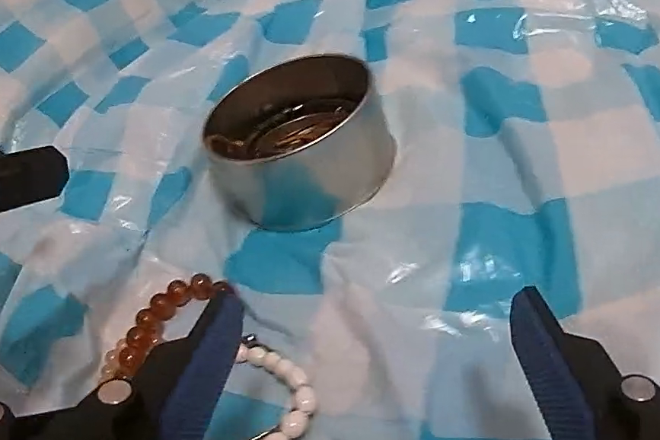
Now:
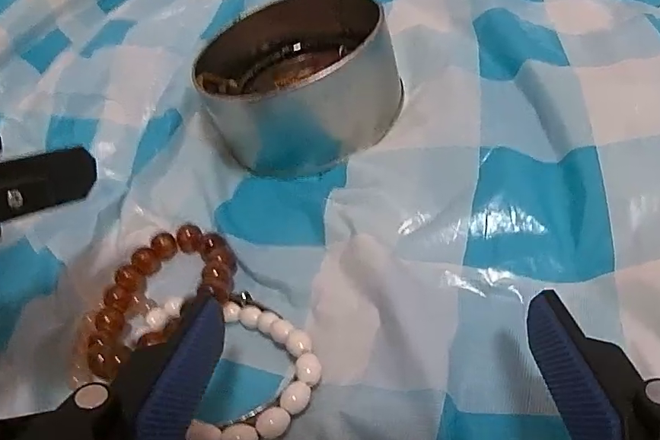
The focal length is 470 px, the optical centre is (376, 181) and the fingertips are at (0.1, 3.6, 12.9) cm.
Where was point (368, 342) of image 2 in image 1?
[357, 377]
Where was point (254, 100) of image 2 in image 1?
[258, 163]
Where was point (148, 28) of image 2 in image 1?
[160, 87]
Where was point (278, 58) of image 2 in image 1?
[279, 119]
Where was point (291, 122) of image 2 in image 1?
[292, 181]
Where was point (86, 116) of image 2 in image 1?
[102, 169]
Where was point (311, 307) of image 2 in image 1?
[309, 347]
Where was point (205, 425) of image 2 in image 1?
out of view
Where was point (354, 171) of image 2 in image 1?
[348, 226]
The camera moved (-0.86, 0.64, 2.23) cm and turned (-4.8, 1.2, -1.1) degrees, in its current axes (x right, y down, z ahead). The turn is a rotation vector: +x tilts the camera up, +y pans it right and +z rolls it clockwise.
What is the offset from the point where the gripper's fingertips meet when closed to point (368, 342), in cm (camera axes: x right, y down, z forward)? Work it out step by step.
In image 1: (357, 377)
Lens distortion: too large to triangulate
Estimated depth ≈ 13.5 cm
Right of the camera ≈ -0.3 cm
Down from the camera ≈ 4.8 cm
From the fingertips = (right, down, depth) − fingertips = (-0.3, 4.8, 13.5) − (0.1, 3.6, 12.9) = (-0.4, 1.2, 0.6) cm
Would closing now pinch that exact spot? maybe
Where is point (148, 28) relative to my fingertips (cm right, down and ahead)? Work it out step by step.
In image 1: (160, 87)
Lens distortion: too large to triangulate
Estimated depth ≈ 28.2 cm
Right of the camera ≈ -15.6 cm
Down from the camera ≈ -10.5 cm
From the fingertips = (right, down, depth) − fingertips = (-15.6, -10.5, 28.2) − (0.1, 3.6, 12.9) = (-15.7, -14.1, 15.3) cm
Would closing now pinch that exact spot? no
